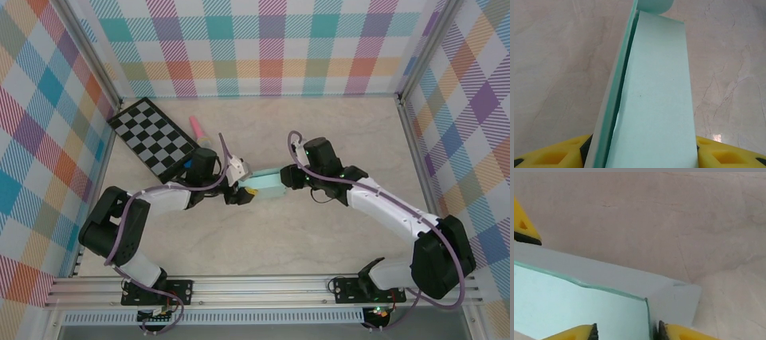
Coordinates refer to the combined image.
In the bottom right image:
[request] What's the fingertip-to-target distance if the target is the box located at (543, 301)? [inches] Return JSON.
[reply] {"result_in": 2.2}
